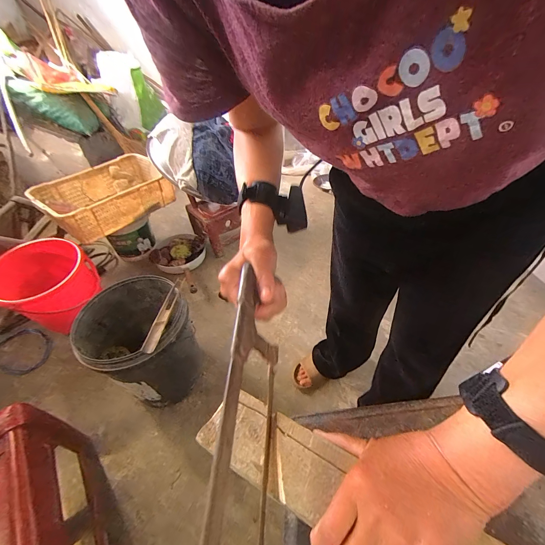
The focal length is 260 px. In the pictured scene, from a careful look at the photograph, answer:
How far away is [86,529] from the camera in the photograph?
0.69 metres

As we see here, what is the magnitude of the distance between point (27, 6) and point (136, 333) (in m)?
2.42

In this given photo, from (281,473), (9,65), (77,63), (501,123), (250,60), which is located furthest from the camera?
(77,63)

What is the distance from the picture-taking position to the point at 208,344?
104.5cm

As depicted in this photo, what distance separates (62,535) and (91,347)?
453 mm

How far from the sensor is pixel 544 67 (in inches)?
5.24

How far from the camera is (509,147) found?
0.17m

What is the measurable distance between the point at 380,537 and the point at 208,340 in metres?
0.94

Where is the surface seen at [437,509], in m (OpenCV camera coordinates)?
(0.118, 0.169, 0.188)

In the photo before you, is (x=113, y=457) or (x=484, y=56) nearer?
(x=484, y=56)

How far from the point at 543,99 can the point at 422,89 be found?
0.06m

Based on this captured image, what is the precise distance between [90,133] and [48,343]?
1405 mm

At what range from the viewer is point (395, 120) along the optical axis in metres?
0.18

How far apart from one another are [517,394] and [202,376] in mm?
962

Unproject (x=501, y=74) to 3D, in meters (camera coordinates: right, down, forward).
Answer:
(0.123, -0.106, 0.142)

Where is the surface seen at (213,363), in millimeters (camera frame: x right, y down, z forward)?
(-228, 349, 1015)

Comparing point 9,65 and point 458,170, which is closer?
point 458,170

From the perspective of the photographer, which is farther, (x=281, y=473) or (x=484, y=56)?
(x=281, y=473)

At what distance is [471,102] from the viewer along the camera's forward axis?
15.8 centimetres

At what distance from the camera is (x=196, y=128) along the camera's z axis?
3.814 ft

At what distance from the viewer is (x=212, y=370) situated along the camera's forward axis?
100.1 centimetres

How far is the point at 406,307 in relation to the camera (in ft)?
1.81

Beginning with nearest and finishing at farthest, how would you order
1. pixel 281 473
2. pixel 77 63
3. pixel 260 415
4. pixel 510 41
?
pixel 510 41 < pixel 281 473 < pixel 260 415 < pixel 77 63
